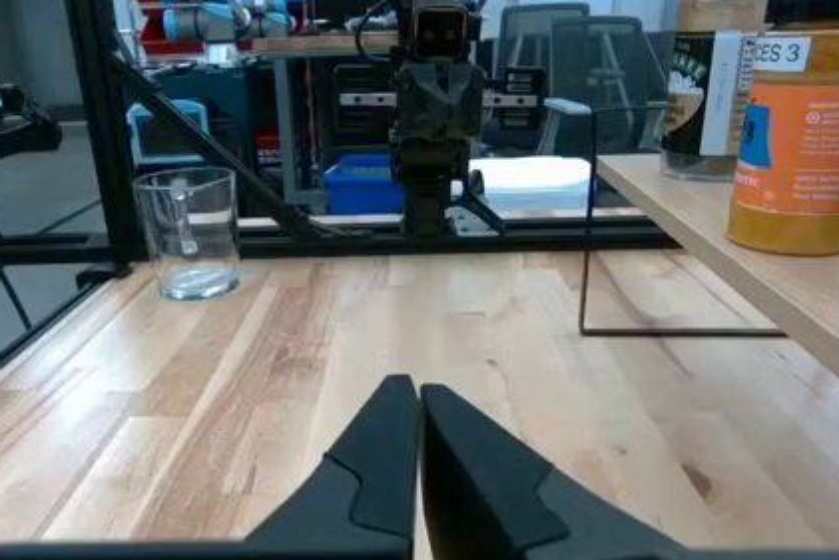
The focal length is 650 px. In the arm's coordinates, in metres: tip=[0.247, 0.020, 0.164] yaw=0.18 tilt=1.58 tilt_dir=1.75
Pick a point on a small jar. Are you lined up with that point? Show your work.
Small jar: at (724, 6)
Where the gripper would land if it went straight down: below the picture
Error right in the picture ≈ 0.203 m
Error up in the picture ≈ 0.302 m
Picture right, in the arm's axes = (cos(yaw), sin(yaw)) = (cos(0.18), sin(0.18)) = (0.984, 0.179)
Picture up, in the arm's axes = (-sin(yaw), cos(yaw)) = (-0.179, 0.984)
Move = error right × picture right + error up × picture up = 0.203 × (0.984, 0.179) + 0.302 × (-0.179, 0.984) = (0.146, 0.334) m
Target = tip + move = (0.247, 0.020) + (0.146, 0.334) = (0.393, 0.354) m
Distance to move = √(0.146² + 0.334²) = 0.365 m
Lined up (within 0.02 m)? 0.365 ≥ 0.02, so no
